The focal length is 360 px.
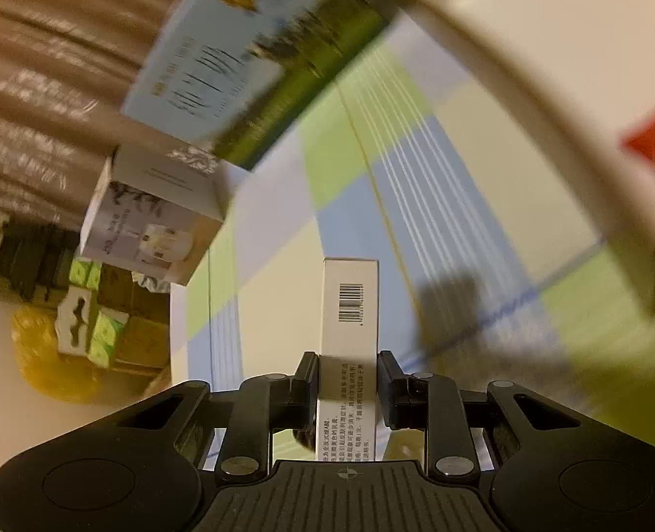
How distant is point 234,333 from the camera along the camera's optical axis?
0.410 m

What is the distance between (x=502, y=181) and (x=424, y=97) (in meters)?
0.121

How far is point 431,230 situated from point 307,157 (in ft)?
0.655

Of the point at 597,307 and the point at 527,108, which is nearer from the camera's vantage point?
the point at 597,307

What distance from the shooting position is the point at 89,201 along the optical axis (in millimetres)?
1484

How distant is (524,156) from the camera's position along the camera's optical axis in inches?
8.15

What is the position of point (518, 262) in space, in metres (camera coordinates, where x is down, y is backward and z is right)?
(-0.002, -0.195, 0.112)

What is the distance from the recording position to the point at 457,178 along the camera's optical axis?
0.800ft

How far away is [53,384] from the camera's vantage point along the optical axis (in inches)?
44.58

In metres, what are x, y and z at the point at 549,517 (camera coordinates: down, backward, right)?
(0.038, -0.038, 0.033)

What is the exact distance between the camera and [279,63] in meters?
0.363

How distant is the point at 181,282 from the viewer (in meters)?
0.545

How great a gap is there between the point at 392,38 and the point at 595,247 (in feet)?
1.030

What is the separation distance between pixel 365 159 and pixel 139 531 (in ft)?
1.054

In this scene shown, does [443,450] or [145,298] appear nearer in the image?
[443,450]

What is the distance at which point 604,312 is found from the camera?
149mm

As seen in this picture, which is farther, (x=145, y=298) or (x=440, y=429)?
(x=145, y=298)
